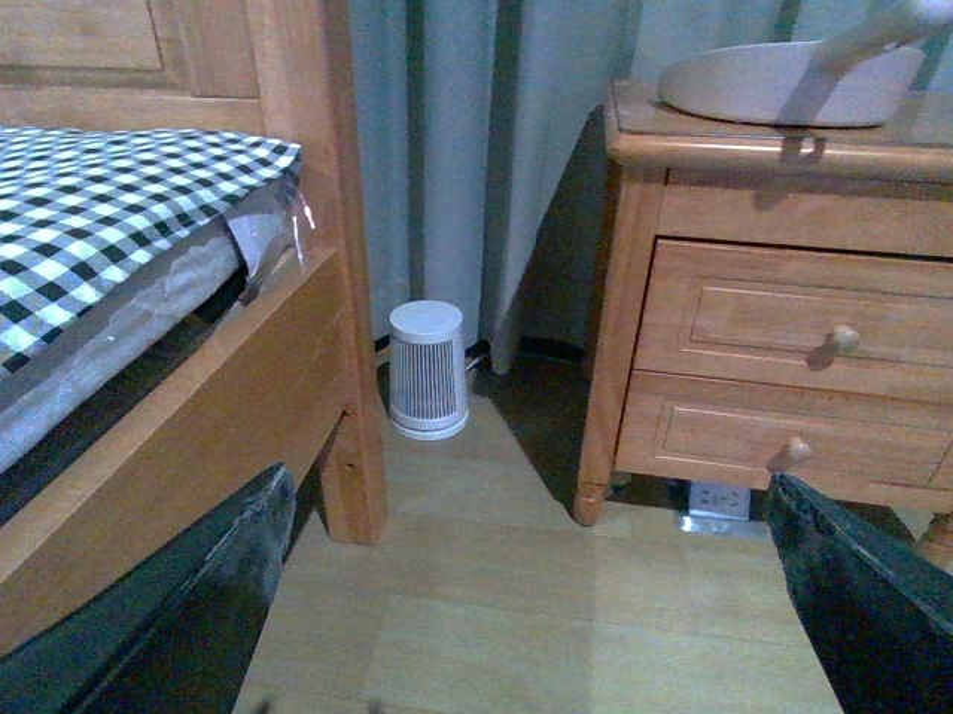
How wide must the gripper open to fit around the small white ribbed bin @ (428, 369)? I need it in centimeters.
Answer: 11.8 cm or so.
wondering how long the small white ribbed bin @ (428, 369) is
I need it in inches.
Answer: 8.5 in or so.
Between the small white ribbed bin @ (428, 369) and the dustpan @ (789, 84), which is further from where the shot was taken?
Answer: My answer is the small white ribbed bin.
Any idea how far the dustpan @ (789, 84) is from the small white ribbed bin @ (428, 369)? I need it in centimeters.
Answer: Approximately 56.3 cm.
